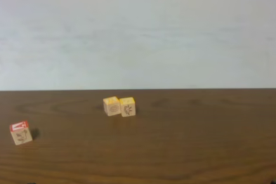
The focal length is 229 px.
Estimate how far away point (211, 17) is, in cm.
52.4
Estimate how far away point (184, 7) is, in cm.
51.5
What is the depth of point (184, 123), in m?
0.46
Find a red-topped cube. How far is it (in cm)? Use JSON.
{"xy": [20, 132], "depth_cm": 40.9}
